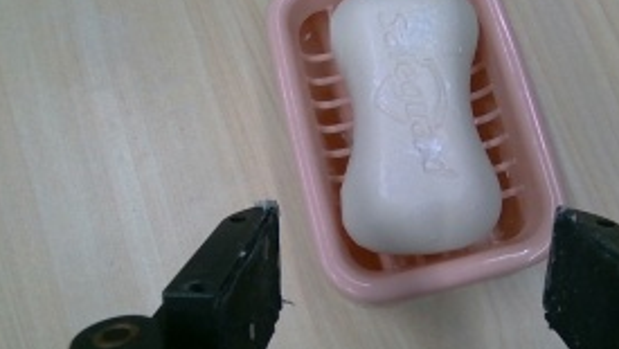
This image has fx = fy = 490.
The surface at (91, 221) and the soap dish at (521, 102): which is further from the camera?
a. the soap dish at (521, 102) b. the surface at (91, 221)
b
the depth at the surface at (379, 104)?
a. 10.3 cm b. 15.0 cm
b
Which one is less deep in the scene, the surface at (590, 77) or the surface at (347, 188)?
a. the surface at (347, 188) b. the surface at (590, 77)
a
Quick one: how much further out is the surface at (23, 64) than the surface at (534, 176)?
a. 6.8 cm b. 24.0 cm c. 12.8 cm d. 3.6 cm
a
